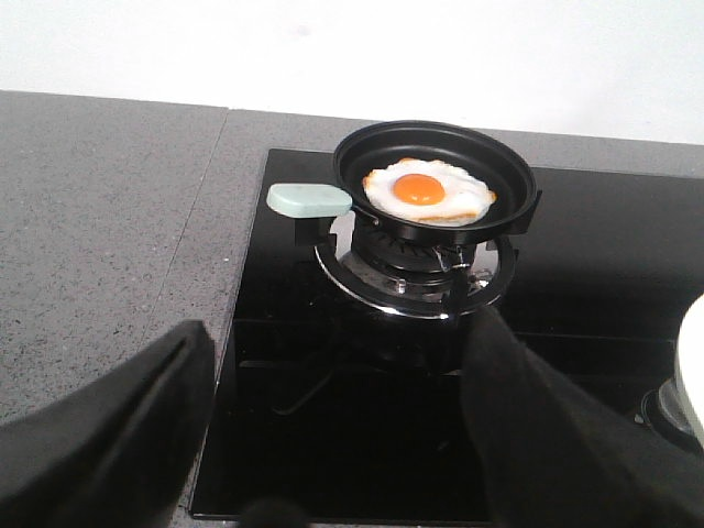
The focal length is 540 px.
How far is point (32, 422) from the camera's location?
0.072m

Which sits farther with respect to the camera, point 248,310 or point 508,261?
point 508,261

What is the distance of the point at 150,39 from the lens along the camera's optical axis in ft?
2.068

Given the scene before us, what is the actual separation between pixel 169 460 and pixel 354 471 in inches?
9.96

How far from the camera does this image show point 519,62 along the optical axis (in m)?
0.654

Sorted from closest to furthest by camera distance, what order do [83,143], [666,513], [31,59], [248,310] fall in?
[666,513]
[248,310]
[83,143]
[31,59]

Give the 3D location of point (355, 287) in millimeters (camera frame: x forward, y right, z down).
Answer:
(430, 2, 38)

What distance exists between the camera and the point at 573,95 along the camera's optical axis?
2.245 feet

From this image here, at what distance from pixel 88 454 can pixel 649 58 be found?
2.442ft

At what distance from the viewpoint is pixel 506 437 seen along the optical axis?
0.320 ft

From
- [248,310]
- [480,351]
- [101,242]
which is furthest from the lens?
[101,242]

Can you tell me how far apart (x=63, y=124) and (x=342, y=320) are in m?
0.426

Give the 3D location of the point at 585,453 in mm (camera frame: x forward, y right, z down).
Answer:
(77, 33, 30)

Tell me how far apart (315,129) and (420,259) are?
0.299m

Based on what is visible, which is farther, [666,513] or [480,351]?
[480,351]

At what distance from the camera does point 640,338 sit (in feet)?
1.396

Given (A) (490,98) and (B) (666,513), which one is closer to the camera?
(B) (666,513)

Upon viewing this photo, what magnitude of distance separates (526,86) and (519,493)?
2.151ft

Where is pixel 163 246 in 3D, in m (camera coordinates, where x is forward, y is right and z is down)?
(0.470, -0.164, 0.006)

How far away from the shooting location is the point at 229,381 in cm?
36.4

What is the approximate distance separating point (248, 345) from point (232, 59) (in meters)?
0.397

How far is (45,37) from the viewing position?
627 mm

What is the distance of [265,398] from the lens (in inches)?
13.99
